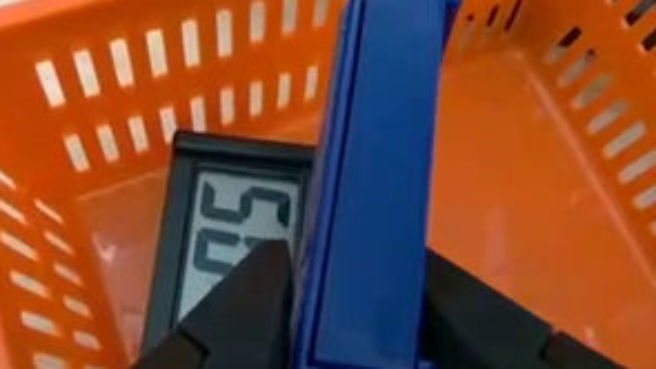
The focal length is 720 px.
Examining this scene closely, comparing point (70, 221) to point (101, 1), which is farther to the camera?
point (70, 221)

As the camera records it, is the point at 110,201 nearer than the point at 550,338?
No

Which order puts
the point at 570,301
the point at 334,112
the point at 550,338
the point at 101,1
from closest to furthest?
the point at 550,338 < the point at 334,112 < the point at 101,1 < the point at 570,301

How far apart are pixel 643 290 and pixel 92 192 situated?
0.134 meters

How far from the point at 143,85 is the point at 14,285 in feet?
0.163

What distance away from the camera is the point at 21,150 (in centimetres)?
14.2

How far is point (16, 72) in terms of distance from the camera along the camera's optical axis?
127mm

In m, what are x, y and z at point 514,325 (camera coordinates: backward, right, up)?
(-0.078, 0.019, -0.015)

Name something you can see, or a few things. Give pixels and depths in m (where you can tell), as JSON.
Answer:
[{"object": "blue-edged rectangle", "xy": [374, 187], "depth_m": 0.096}, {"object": "orange bin", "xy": [599, 165], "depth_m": 0.187}, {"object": "digit display", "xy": [230, 243]}]

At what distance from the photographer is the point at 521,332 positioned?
3.00 inches

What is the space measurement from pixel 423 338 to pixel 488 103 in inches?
4.53

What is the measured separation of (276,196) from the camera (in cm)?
15.8

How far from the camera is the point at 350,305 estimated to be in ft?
0.287

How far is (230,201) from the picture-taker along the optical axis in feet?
0.512

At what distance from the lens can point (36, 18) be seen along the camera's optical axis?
0.119m

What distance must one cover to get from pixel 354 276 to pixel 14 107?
0.081 metres

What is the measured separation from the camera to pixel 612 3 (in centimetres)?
17.1

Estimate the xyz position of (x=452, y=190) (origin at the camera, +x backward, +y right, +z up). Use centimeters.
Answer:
(-18.1, 3.0, -0.1)
